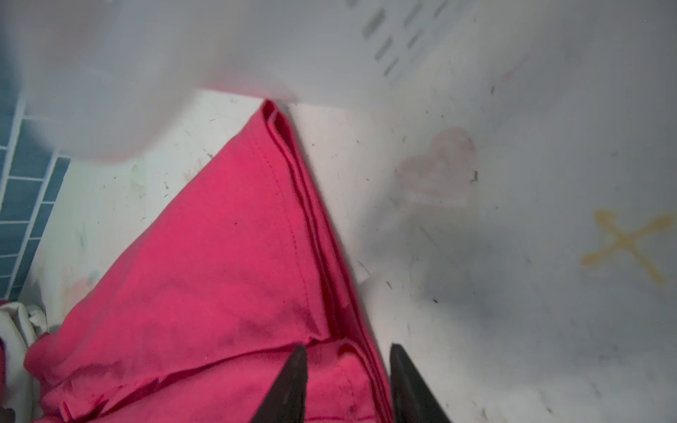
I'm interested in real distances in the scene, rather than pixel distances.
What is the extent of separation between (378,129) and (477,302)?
0.089m

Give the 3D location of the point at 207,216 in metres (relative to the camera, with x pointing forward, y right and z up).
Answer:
(0.179, -0.103, 0.002)

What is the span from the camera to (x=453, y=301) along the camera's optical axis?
0.107 meters

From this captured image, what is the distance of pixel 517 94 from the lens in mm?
95

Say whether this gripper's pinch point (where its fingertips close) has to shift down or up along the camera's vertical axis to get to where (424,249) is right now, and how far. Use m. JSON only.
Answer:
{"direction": "up", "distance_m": 0.037}

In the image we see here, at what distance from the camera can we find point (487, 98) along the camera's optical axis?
0.100 metres

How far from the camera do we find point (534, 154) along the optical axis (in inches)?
3.64

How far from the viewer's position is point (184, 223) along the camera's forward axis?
19.0 centimetres

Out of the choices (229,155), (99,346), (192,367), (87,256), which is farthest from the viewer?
(87,256)

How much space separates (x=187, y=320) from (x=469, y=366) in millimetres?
200

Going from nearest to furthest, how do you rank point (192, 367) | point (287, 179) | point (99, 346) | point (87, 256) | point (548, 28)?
point (548, 28)
point (287, 179)
point (192, 367)
point (99, 346)
point (87, 256)

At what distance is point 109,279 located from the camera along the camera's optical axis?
0.259 meters

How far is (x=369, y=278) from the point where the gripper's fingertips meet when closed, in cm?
4.1

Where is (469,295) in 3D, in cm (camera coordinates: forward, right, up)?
(10.4, 5.4, -3.1)

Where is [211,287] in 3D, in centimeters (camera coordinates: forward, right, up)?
(17.7, -9.9, -4.7)

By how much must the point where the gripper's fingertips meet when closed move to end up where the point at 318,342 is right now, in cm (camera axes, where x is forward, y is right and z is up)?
(3.3, -1.2, -1.0)

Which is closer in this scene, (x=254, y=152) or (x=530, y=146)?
(x=530, y=146)

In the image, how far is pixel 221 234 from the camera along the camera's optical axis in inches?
6.84

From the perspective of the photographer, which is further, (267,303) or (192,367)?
(192,367)

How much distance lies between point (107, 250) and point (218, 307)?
236 millimetres

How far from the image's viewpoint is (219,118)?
7.29 inches

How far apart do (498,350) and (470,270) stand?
32mm

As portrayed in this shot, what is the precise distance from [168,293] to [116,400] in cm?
17.0

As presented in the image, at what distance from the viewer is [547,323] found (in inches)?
3.58

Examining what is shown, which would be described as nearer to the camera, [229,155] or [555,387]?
[555,387]

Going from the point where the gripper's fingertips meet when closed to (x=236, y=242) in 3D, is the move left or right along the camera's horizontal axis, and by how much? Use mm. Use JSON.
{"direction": "left", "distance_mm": 75}

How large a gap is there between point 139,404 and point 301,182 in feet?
0.851
